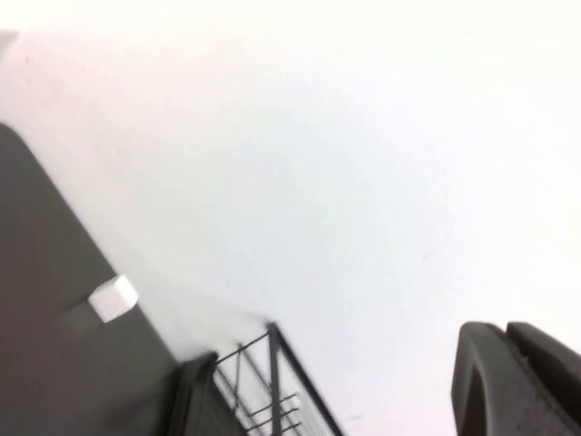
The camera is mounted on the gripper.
Along the camera's viewing axis, pixel (498, 262) is 76.0 cm out.
The z-distance from the camera to pixel (15, 317) is 47.9 cm.
From the lens, pixel (64, 24) is about 64.5 cm away.
Looking through the camera, pixel (157, 405) is about 63.6 cm away.
From the look of it, pixel (469, 380) is 10.3 cm from the camera.
Ranking pixel (358, 306) and pixel (46, 299) by depth, the farther comes out as pixel (358, 306).
From pixel (469, 380) to pixel (46, 299) it is 51.2 cm.
